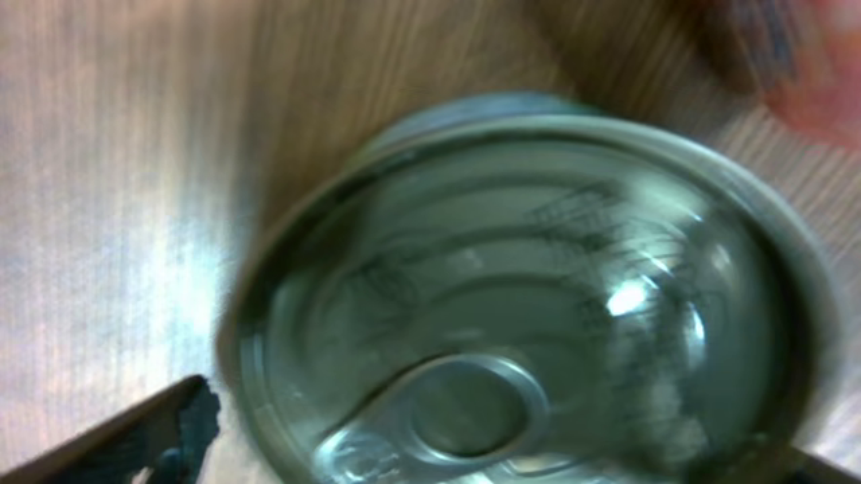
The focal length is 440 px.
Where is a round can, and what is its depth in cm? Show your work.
Location: (342, 316)
Edges: (240, 287), (833, 287)
Span in pixels = 833 - 240 = 593 px
Actual span ≈ 11.8 cm
Depth = focal length * actual span / span in pixels = 440 * 11.8 / 593 = 8.8 cm
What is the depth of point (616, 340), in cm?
8.3
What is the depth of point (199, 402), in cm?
8.9
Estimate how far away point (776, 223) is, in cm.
7.7
